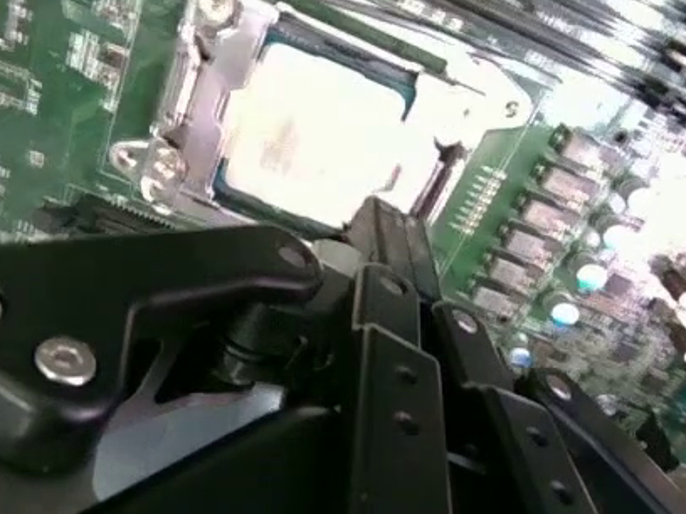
Estimate the distance from the camera to the cpu near 311,136. In mm, please. A rough figure will do. I'd estimate 181 millimetres.
closer to camera: the spot at 177,289 or the spot at 510,308? The spot at 177,289 sits closer.
camera to the spot at 165,91 longer than camera to the spot at 242,274? Yes.
Can you tell how far the spot at 554,393 is from the camera (mm)? A rough figure will do. It's about 115 millimetres away.
Estimate the distance from the camera to the spot at 528,474. In mm, please. A rough figure will do. Around 82 millimetres.
Give the depth of the spot at 597,207 relative to the camera. In mm, please. A rough figure will do. Approximately 196 millimetres.
